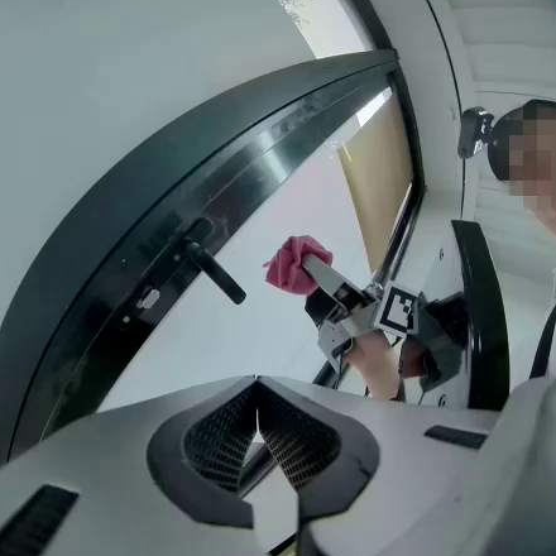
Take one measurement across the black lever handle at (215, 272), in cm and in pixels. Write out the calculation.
Actual span ≈ 11.1 cm
Edges: (187, 243), (242, 299)
Apparent span = √((242 − 187)² + (299 − 243)²) = 78 px
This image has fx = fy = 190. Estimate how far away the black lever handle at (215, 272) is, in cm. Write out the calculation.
Distance = focal length × actual span / apparent span = 190 × 11.1 / 78 = 27.0 cm
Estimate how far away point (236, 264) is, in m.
0.395
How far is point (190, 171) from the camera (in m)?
0.219
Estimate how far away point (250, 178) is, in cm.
29.5
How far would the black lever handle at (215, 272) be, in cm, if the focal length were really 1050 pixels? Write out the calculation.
Distance = focal length × actual span / apparent span = 1050 × 11.1 / 78 = 149.4 cm
